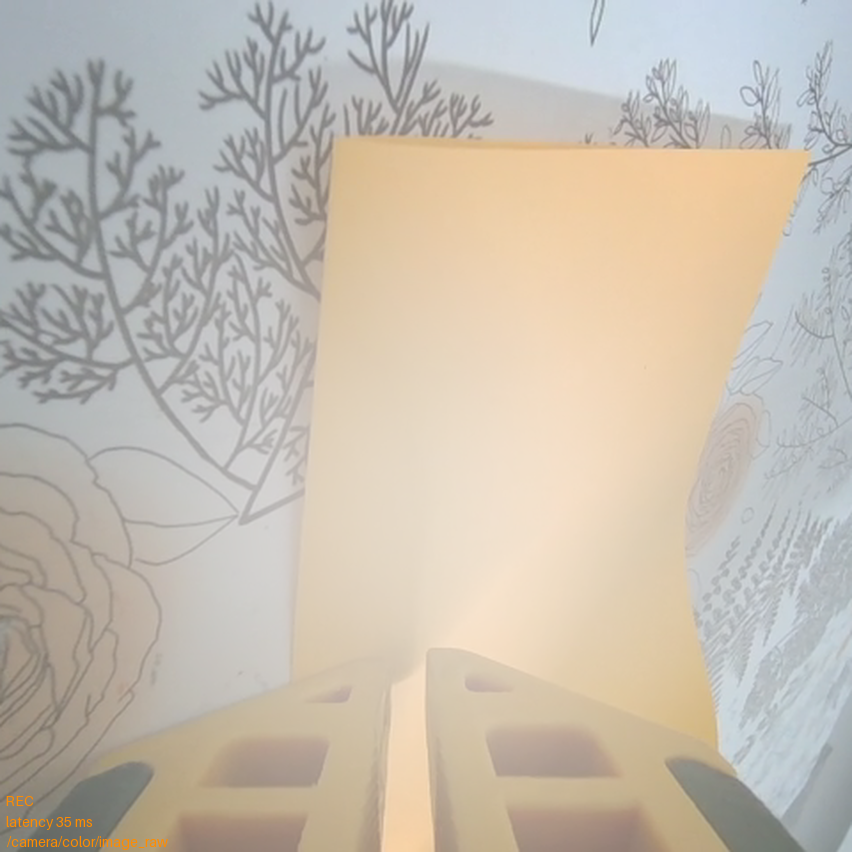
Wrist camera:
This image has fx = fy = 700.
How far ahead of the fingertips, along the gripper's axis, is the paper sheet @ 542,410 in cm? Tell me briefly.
The paper sheet @ 542,410 is 1.6 cm ahead.
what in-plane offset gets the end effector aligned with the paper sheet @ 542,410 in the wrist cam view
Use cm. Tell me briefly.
1.8 cm right and 3.4 cm up in the gripper frame.
